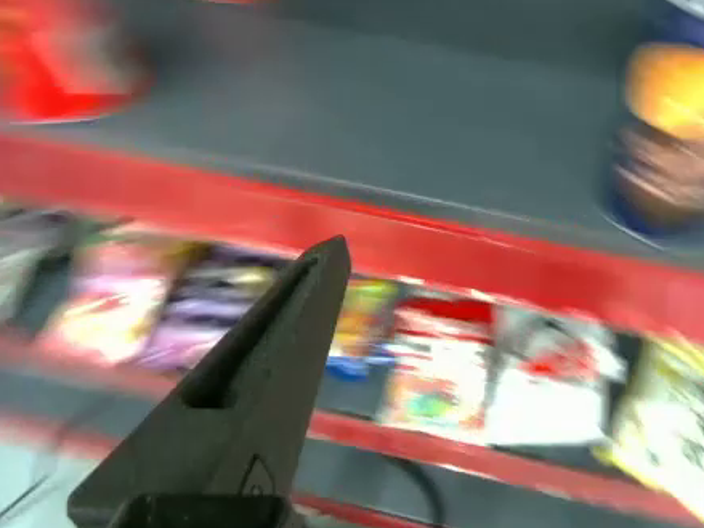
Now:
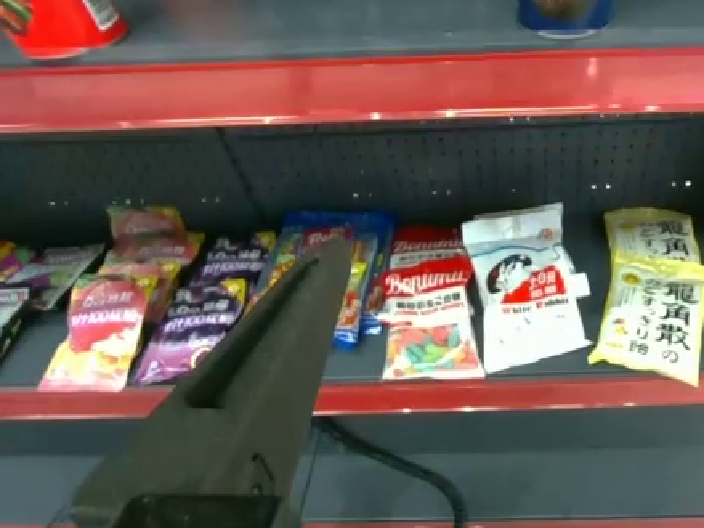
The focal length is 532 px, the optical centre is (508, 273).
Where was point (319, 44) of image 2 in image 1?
[339, 172]
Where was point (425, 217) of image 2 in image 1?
hidden
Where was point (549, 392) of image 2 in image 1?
[547, 477]
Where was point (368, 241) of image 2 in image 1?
hidden
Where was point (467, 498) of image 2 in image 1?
[450, 508]
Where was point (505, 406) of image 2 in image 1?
[499, 477]
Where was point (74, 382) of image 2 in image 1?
[78, 347]
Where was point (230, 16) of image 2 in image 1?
[249, 80]
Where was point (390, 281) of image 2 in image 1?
[408, 314]
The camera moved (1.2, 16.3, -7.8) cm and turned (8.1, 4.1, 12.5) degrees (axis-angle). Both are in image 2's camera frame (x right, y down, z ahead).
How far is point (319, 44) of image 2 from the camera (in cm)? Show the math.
Match in image 1: (339, 172)
Lens distortion: small
Corrected for the turn = (339, 172) rotated by (-8.1, -4.1, -12.5) degrees = (288, 290)
Shift in y = 290 - 44 = 246 px
Pixels from centre = 290 - 273 = 17 px
Depth = (focal length * move down - pixels from centre * move ahead) / shift = (532 * 16.3 - 17 * (-7.8)) / 246 = (8671.6 - (-132.6)) / 246 = 8804.2 / 246 = 35.8 cm
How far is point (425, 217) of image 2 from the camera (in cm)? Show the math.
Match in image 1: hidden, so can't triangulate
Depth: about 83.6 cm
